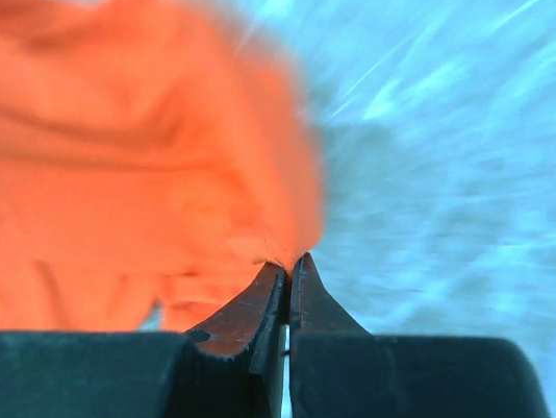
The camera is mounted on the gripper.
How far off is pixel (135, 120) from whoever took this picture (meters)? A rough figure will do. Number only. 0.29
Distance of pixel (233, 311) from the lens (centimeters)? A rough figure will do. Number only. 9
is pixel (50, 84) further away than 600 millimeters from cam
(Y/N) N
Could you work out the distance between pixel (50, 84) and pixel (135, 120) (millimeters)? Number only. 59
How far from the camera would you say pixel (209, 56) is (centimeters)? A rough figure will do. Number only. 29
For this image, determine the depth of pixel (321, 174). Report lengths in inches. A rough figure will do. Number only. 13
